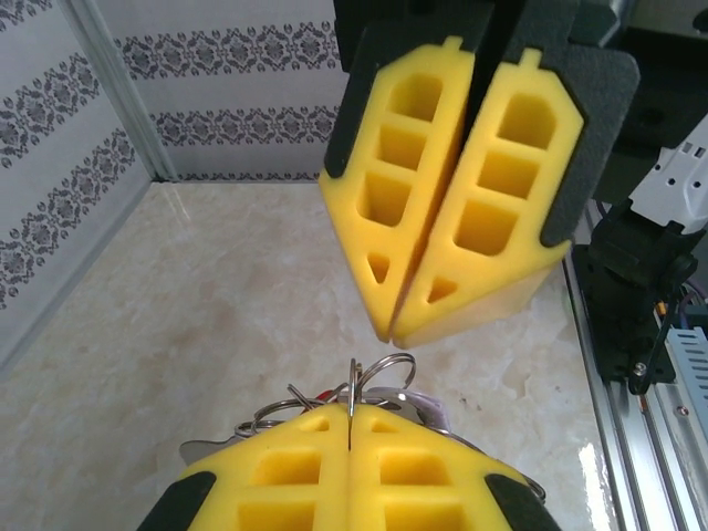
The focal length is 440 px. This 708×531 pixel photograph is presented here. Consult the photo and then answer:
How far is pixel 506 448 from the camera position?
0.423 metres

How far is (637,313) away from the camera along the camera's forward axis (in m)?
0.469

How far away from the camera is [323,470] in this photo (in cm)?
6.6

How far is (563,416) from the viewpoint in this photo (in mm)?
436

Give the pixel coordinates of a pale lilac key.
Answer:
(430, 408)

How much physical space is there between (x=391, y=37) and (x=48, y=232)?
0.731 metres

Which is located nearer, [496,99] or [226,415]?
[496,99]

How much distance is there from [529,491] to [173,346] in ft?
1.844

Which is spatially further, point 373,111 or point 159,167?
point 159,167

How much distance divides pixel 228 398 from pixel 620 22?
0.495 metres

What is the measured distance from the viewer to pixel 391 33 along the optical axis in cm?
9.7

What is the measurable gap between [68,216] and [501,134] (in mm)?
773

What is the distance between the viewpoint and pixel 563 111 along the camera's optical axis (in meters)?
0.085

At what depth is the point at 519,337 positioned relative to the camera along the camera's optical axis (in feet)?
1.658

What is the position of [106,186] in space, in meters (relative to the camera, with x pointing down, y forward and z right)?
(-0.148, 0.770, -0.428)

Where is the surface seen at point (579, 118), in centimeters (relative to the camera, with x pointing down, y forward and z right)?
(-2.9, 8.4, 4.5)

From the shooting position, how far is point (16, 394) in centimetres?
53.7

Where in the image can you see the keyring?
[393, 357]

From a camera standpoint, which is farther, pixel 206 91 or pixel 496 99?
pixel 206 91
